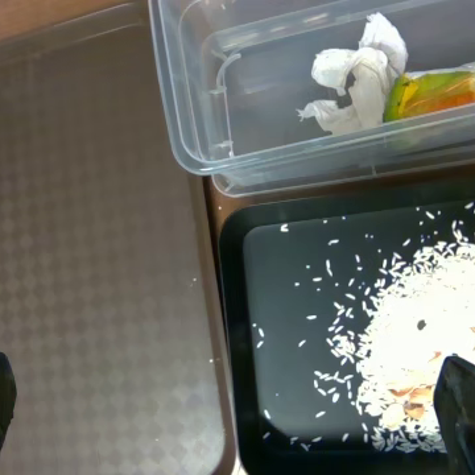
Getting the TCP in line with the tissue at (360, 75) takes 94mm right and 50mm up.
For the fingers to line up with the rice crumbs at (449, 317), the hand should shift 155mm right.
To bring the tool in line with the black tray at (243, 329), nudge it right.
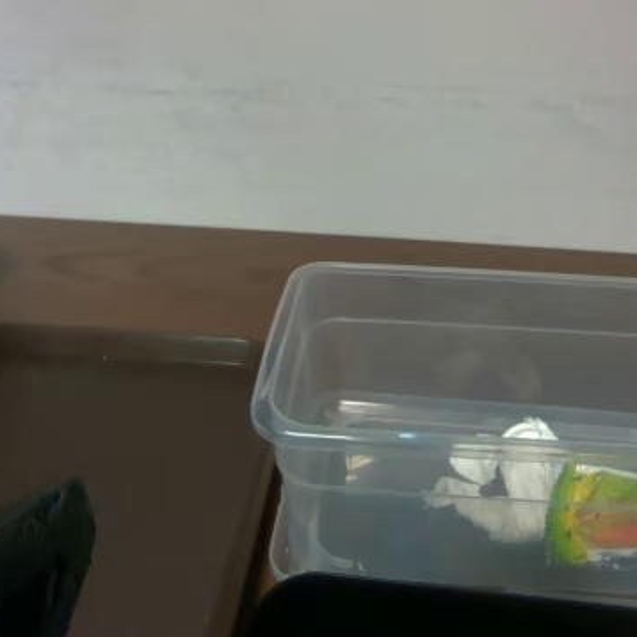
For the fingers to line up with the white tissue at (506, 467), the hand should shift 55mm right.
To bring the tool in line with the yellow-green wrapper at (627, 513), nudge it right.
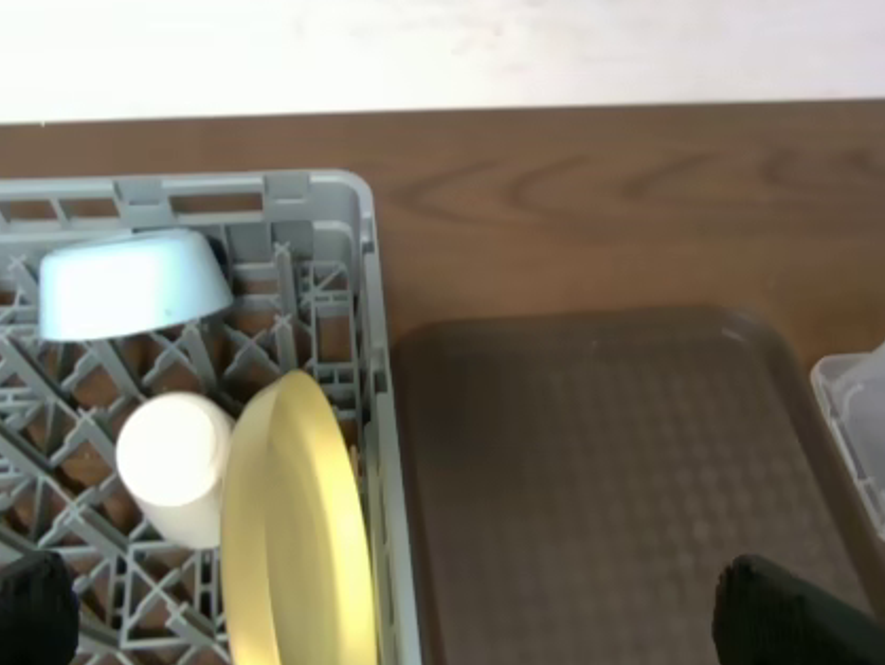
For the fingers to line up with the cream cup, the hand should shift 102mm left.
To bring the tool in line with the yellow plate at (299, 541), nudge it left.
